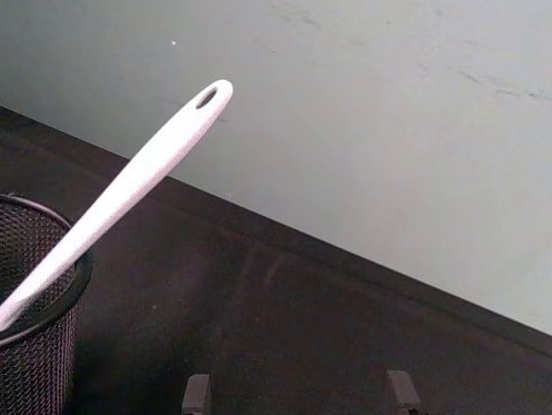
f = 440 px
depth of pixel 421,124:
64cm
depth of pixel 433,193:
68cm
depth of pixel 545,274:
70cm
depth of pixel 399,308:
36cm
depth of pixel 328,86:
65cm
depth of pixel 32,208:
19cm
